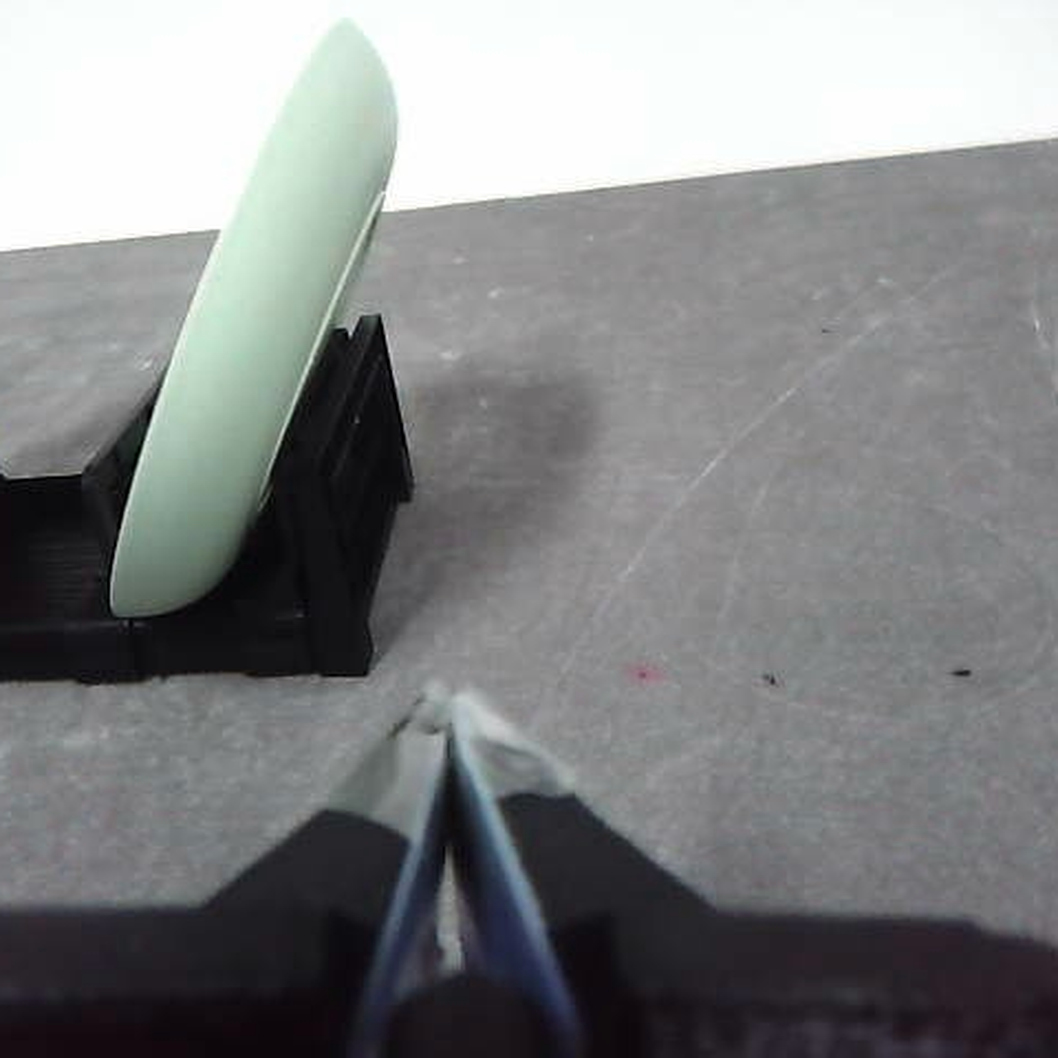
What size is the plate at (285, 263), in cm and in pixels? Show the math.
Real size: about 17.3 cm
Edge pixels: (138, 615), (373, 49)
Size in pixels = sqrt((373 - 138)^2 + (615 - 49)^2) = 613 px
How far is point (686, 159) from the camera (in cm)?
71.7
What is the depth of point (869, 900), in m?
0.232
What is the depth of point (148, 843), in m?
0.278
